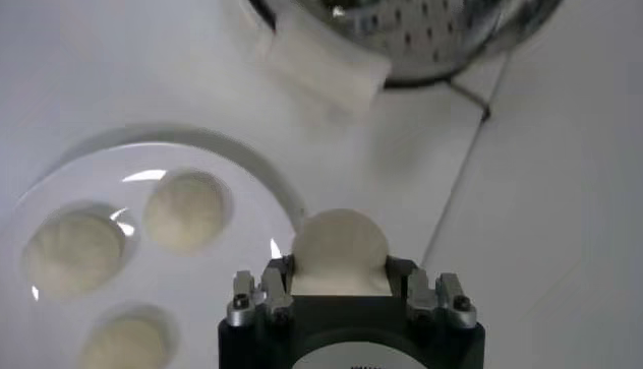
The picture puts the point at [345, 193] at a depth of 45.9 cm.
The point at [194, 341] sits 40.4 cm from the camera.
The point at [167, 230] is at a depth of 38.9 cm.
